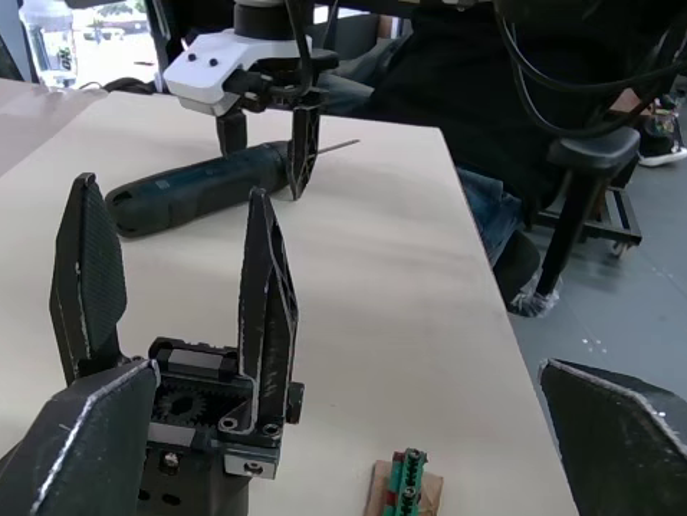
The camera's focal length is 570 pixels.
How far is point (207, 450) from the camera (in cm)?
17.4
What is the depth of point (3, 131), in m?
0.539
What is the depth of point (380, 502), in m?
0.236
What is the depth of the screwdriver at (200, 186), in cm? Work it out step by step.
Actual size ≈ 3.7 cm
Edge pixels: (194, 164), (208, 213)
Size in the image = √((208 − 194)² + (213 − 164)²) = 51 px
Distance = focal length × actual size / size in the image = 570 × 3.7 / 51 = 41.4 cm
